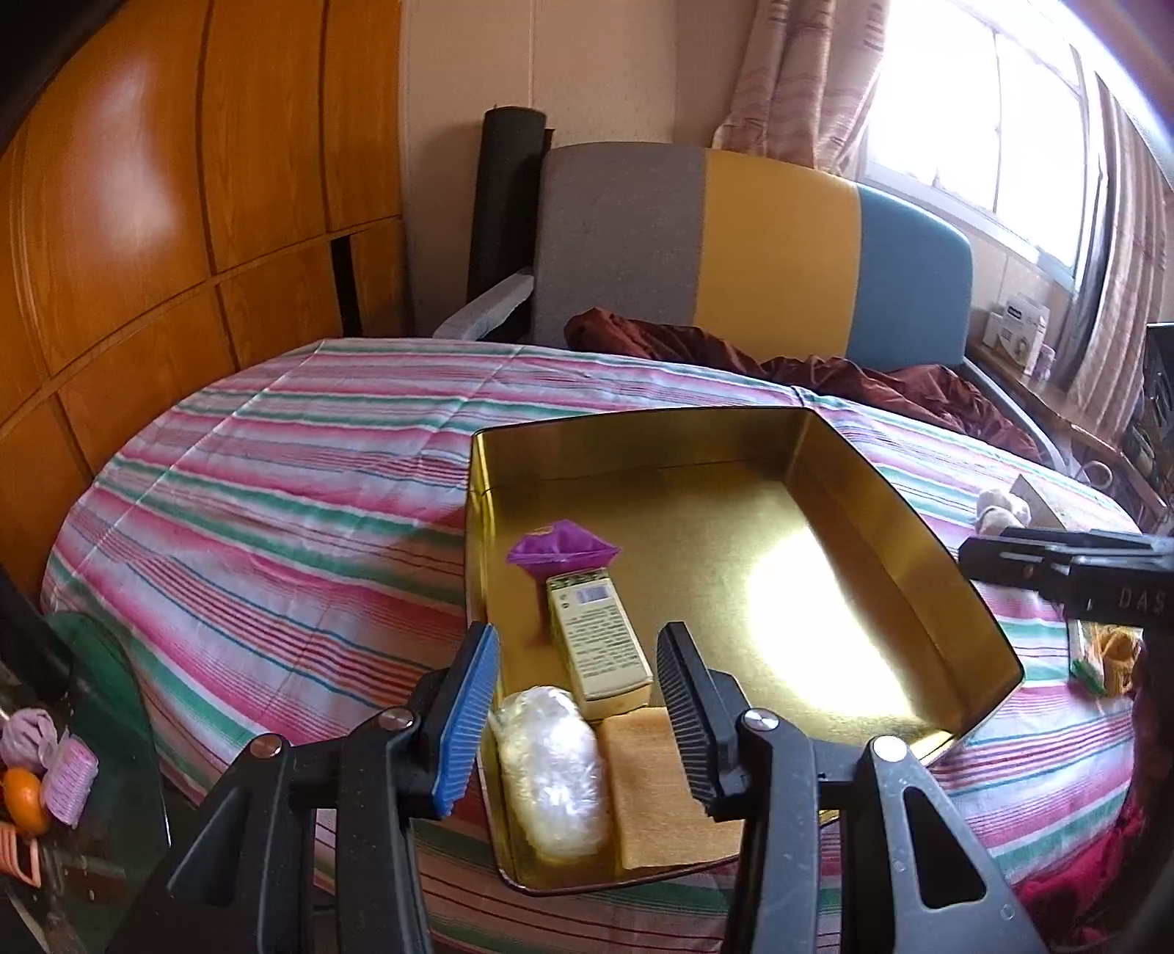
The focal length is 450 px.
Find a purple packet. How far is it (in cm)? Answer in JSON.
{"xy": [562, 549], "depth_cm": 23.4}
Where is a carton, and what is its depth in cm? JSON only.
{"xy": [598, 643], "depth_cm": 19.4}
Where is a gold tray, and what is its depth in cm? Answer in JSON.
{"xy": [946, 558], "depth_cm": 20.8}
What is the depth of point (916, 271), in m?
0.741
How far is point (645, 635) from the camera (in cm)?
24.0
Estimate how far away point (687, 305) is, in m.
0.921
